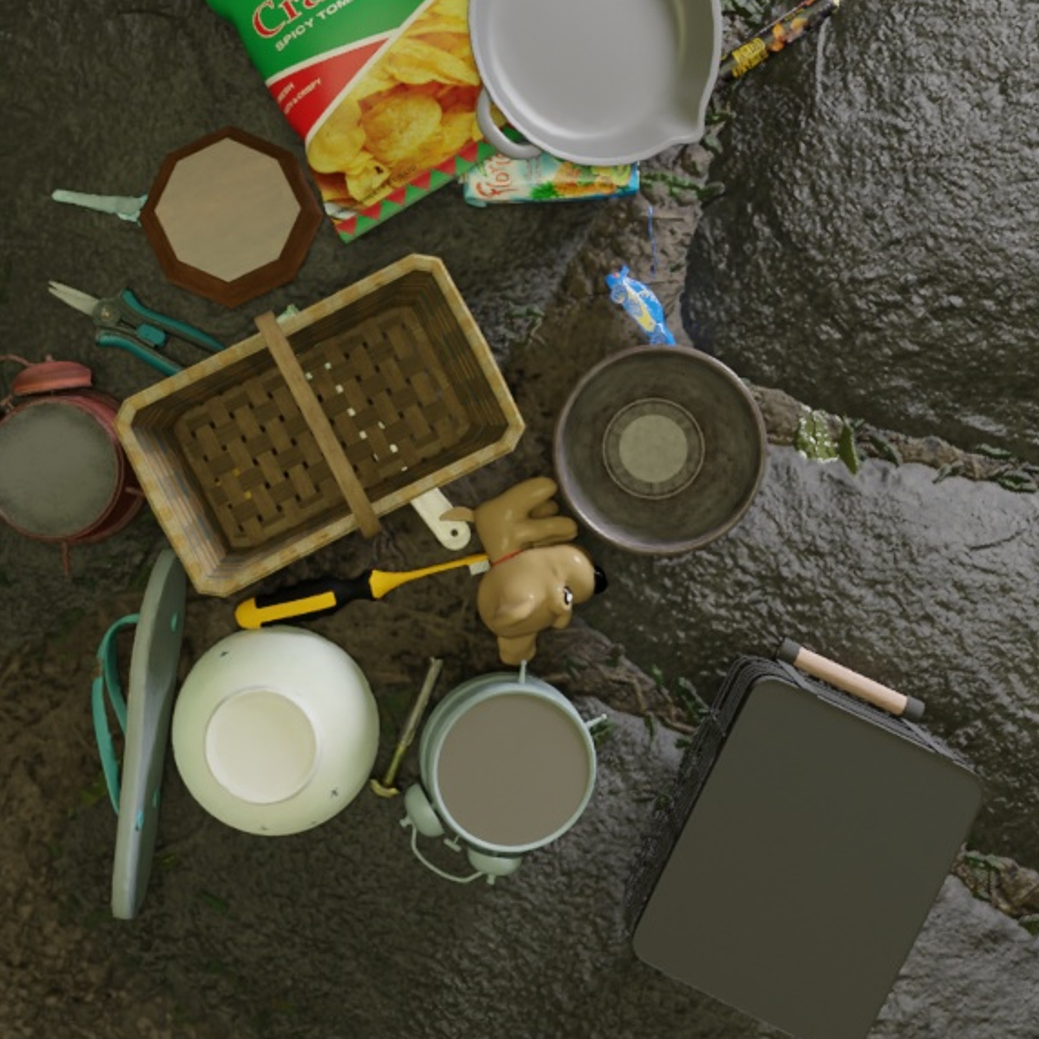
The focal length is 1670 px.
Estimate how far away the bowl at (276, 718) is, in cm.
119.7
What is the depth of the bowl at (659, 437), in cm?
117.0
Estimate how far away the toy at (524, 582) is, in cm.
116.8
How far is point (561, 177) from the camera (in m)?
1.171
